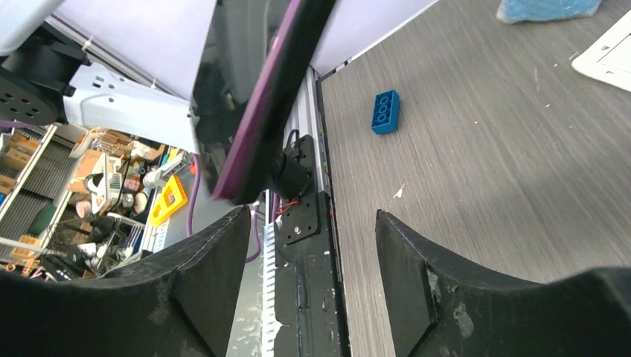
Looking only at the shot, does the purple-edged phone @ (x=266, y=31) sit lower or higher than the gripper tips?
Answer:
Higher.
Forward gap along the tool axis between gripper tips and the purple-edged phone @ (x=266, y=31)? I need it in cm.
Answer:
Approx. 1.7 cm.
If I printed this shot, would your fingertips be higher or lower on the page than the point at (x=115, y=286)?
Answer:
Higher.
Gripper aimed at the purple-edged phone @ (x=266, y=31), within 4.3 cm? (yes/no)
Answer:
no
